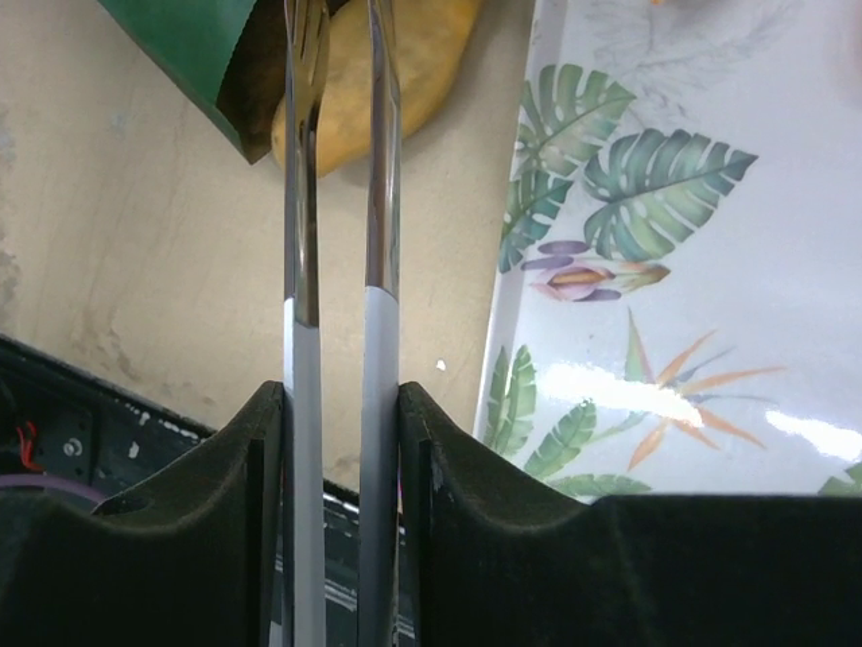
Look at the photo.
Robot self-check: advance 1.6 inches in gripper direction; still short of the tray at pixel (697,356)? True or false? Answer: True.
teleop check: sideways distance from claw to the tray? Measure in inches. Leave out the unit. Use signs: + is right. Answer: 6
